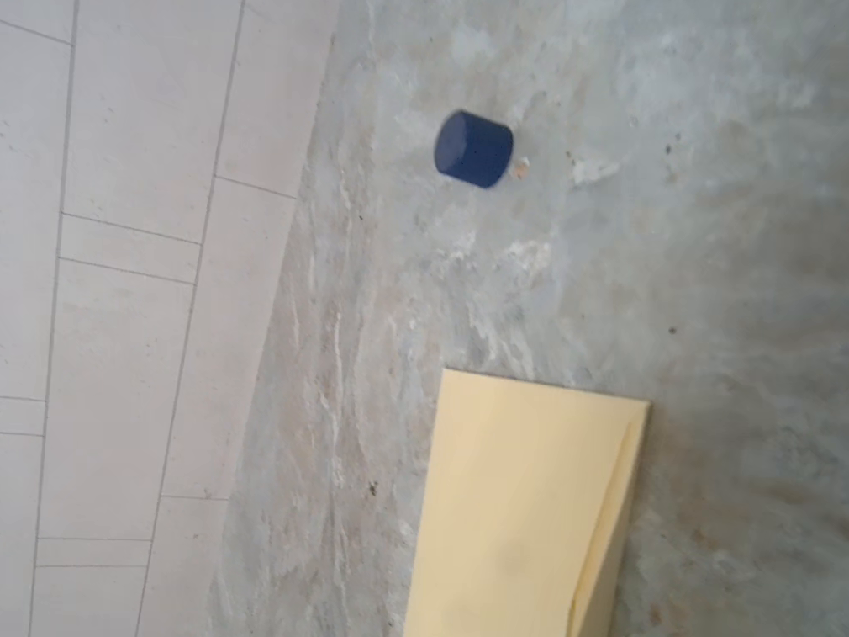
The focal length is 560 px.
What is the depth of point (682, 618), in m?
0.159
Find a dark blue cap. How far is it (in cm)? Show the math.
Location: (476, 142)
Endpoints: (438, 136), (509, 162)
Apparent size = sqrt((509 - 438)^2 + (162 - 136)^2) = 76 px
Actual size: about 3.3 cm
Distance = focal length * actual size / apparent size = 560 * 3.3 / 76 = 24.3 cm
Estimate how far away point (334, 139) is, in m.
0.439
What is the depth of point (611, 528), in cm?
17.8
